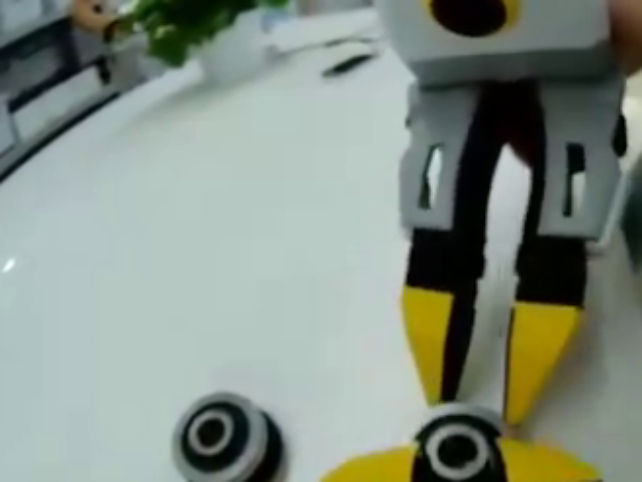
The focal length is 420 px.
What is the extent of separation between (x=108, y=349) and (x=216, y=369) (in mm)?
88

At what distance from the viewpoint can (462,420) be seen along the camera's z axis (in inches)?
4.79

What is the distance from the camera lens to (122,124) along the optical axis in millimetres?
766

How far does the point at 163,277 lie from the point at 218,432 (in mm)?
152

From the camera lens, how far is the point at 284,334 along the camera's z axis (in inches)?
7.91

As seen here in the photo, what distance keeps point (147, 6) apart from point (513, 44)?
0.763 meters

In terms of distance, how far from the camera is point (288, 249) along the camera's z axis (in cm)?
25.7

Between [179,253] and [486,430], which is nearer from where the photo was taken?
[486,430]

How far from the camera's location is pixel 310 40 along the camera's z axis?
100.1 cm

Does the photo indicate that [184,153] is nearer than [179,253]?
No

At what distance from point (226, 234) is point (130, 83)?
2202mm

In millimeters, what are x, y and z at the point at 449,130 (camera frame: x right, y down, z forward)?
(47, -43, 149)

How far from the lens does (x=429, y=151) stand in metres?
0.154

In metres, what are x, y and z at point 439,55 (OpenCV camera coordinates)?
(0.037, -0.064, 0.128)

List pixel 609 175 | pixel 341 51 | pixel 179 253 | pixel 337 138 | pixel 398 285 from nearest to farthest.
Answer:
pixel 609 175 < pixel 398 285 < pixel 179 253 < pixel 337 138 < pixel 341 51

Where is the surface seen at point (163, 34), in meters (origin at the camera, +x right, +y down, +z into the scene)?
(-0.324, -0.374, 0.680)

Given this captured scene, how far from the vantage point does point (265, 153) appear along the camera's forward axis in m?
0.397

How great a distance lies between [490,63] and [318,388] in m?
0.144

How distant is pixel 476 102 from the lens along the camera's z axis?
143 mm

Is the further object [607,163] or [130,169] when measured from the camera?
[130,169]

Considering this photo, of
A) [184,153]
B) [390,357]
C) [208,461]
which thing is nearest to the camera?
[208,461]

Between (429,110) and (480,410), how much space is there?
0.115m

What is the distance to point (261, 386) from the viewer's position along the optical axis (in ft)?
0.586
